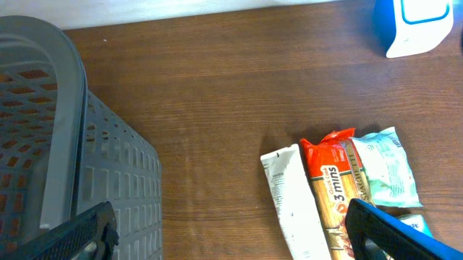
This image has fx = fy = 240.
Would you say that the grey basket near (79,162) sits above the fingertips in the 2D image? Yes.
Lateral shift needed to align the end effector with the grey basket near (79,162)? 9.8 cm left.
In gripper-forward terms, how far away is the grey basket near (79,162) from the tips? About 5.5 cm.
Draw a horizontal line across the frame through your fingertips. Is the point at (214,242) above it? No.
